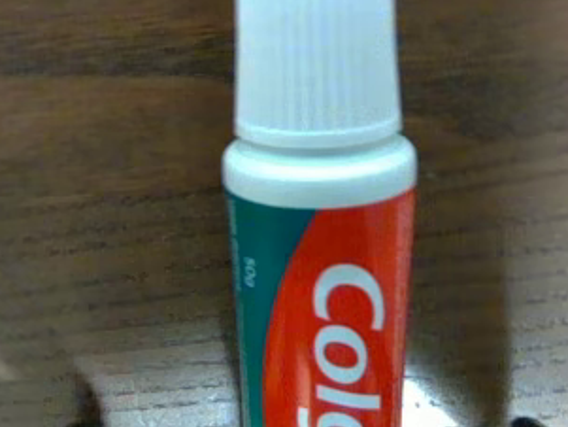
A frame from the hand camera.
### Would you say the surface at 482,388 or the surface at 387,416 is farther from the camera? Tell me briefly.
That's the surface at 482,388.

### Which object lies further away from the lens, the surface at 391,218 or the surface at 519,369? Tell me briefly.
The surface at 519,369 is further.

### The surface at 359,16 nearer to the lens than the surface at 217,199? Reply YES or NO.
YES

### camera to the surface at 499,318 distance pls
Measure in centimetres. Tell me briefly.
9 cm.

